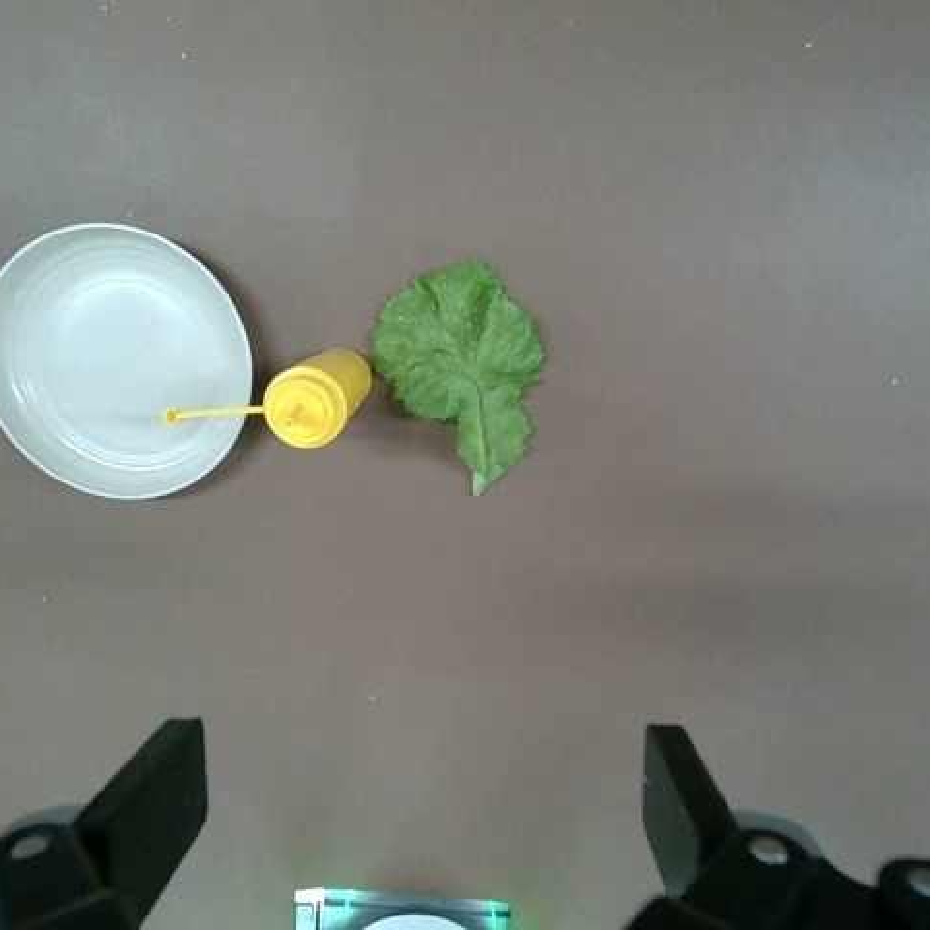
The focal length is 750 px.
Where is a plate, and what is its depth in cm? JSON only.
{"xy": [109, 328], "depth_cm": 55.0}
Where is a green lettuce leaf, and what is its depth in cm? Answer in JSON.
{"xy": [458, 349], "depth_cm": 55.1}
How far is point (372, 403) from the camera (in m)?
0.57
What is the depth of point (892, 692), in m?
0.64
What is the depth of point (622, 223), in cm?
54.4
